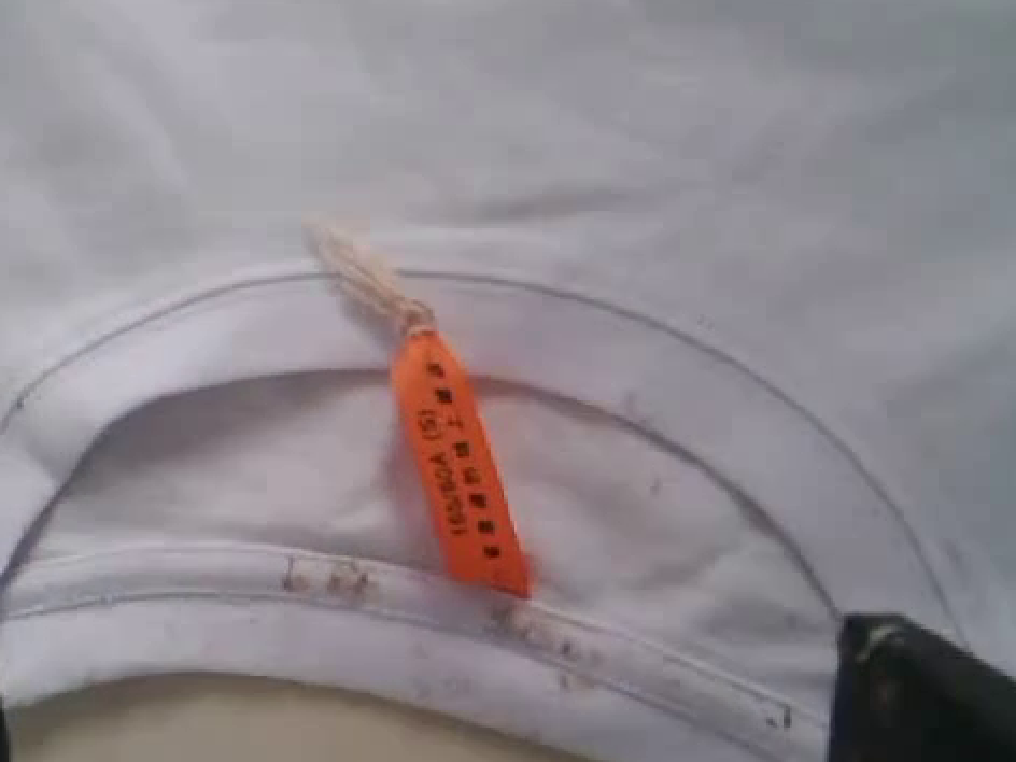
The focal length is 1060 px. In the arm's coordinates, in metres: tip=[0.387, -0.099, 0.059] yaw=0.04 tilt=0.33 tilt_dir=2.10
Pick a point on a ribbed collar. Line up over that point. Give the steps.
Ribbed collar: at (362, 623)
Going straight down, the gripper lands at: (475, 571)
Error right in the picture ≈ -0.023 m
Error up in the picture ≈ -0.012 m
Picture right, in the arm's axes = (cos(yaw), sin(yaw)) = (cos(0.04), sin(0.04)) = (0.999, 0.040)
Picture up, in the arm's axes = (-sin(yaw), cos(yaw)) = (-0.040, 0.999)
Move = error right × picture right + error up × picture up = -0.023 × (0.999, 0.040) + (-0.012) × (-0.040, 0.999) = (-0.022, -0.013) m
Goal = tip + move = (0.387, -0.099) + (-0.022, -0.013) = (0.365, -0.112) m
Distance to move = √((-0.022)² + (-0.013)²) = 0.026 m
Lined up before moving (within 0.02 m)? 0.026 ≥ 0.02, so no
